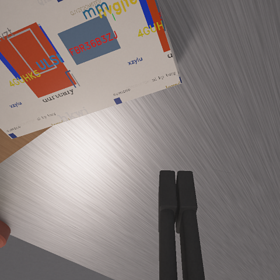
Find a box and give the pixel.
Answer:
(63, 58)

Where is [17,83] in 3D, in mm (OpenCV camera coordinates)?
(-94, -43, 187)

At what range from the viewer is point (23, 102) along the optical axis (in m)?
0.199

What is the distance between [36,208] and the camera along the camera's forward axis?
37.2cm

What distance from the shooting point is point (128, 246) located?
1.535 feet

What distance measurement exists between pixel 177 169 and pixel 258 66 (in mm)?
155

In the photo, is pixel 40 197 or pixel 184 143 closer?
pixel 184 143

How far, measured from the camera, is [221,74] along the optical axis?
0.212 m

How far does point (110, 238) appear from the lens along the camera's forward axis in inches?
17.39

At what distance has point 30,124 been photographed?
0.706 ft

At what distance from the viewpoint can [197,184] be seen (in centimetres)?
32.6

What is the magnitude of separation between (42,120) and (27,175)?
135mm

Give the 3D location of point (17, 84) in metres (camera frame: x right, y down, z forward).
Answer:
(-0.095, -0.043, 0.188)

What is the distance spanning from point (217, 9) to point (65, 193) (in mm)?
293

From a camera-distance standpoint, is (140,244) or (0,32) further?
(140,244)

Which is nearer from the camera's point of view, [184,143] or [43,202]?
[184,143]

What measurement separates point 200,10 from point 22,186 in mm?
305

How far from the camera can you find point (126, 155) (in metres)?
0.288
